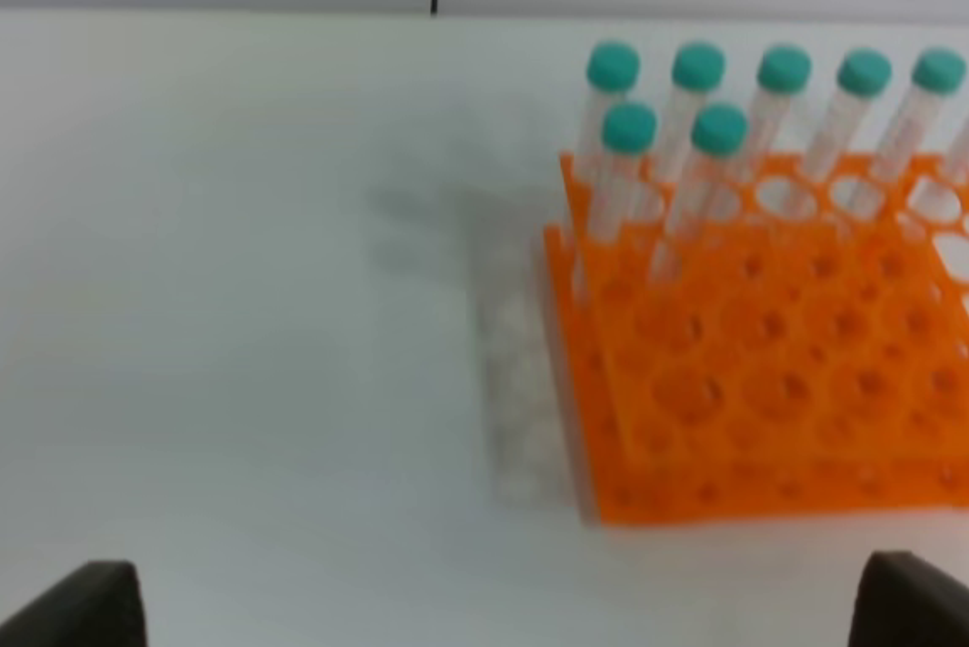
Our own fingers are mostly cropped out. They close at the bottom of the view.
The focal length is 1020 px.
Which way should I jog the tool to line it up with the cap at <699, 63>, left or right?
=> right
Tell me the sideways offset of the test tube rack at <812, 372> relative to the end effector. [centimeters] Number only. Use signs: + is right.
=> +13.6
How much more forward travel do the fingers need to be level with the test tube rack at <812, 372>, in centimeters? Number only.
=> 28.4
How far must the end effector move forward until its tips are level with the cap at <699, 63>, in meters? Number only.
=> 0.331
